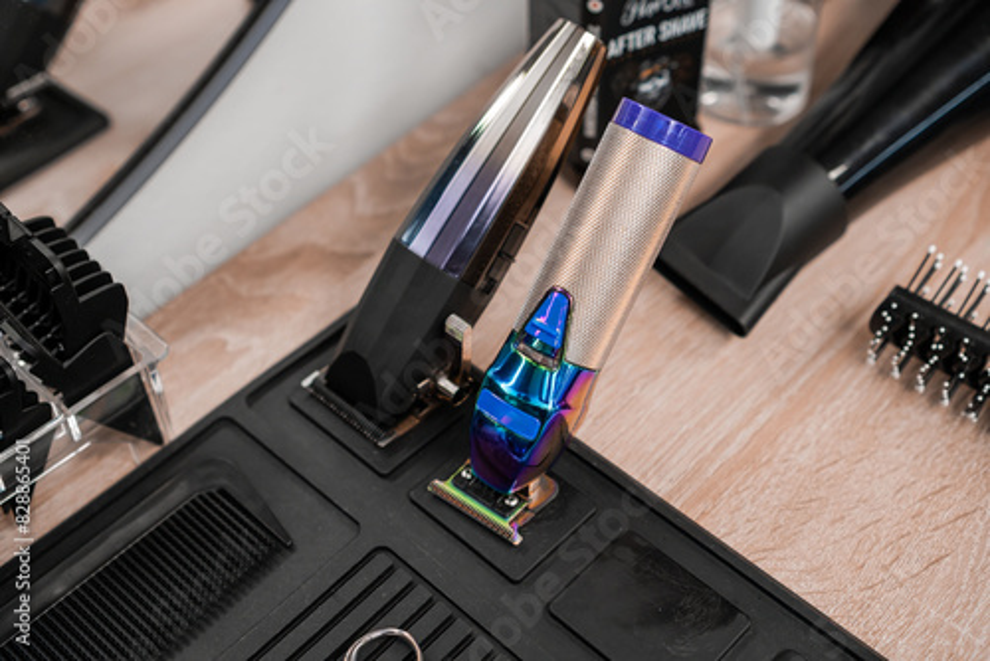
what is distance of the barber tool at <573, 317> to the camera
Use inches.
Approx. 21.0 in
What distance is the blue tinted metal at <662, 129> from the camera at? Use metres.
Approx. 0.520 m
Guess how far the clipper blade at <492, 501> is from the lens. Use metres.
Approx. 0.568 m
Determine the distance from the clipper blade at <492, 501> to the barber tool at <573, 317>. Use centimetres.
Approx. 7.7 cm
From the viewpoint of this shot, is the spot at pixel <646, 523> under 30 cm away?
No
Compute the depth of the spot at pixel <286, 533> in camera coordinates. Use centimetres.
Approx. 56.5 cm
